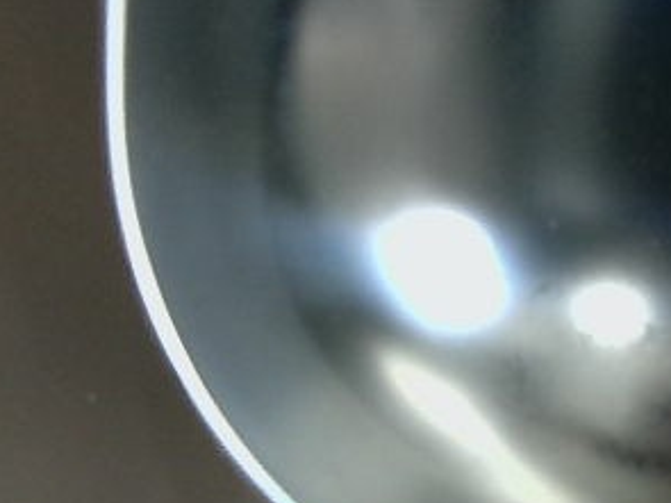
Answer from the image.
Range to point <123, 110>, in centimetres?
12.5 centimetres
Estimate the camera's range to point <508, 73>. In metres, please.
0.125 metres
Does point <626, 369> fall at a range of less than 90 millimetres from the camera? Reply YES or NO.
NO
